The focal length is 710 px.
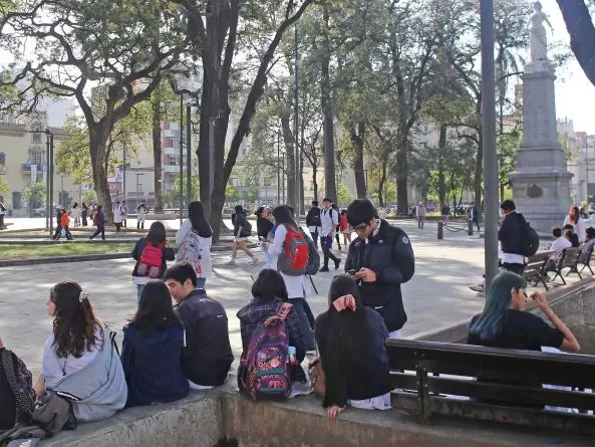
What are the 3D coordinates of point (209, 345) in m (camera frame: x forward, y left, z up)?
(5.11, 0.63, -0.86)

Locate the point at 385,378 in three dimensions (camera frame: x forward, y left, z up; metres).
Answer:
(4.73, -0.58, -1.01)

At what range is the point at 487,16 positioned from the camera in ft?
25.4

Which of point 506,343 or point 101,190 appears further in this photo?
point 101,190

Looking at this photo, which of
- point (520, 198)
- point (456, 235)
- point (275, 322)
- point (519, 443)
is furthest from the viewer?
point (456, 235)

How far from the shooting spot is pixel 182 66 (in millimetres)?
31439

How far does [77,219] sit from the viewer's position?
43.8 meters

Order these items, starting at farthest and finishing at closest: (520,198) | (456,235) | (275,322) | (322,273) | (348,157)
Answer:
(348,157), (456,235), (520,198), (322,273), (275,322)

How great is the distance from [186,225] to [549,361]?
5.63 metres

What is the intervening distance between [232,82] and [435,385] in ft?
109

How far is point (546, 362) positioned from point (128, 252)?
18.8 m

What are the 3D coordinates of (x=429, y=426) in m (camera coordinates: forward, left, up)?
(4.46, -0.81, -1.24)

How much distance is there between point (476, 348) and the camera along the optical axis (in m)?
4.37

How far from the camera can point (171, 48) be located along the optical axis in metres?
26.8

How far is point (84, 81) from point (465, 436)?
28273 mm

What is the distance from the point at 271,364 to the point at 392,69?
3859cm

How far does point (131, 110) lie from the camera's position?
3706 centimetres

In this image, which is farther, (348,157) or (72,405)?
(348,157)

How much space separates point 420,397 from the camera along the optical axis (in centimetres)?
451

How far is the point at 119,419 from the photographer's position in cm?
449

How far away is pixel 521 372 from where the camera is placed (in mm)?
4240

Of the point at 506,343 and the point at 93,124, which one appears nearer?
the point at 506,343

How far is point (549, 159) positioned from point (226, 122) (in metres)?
12.1
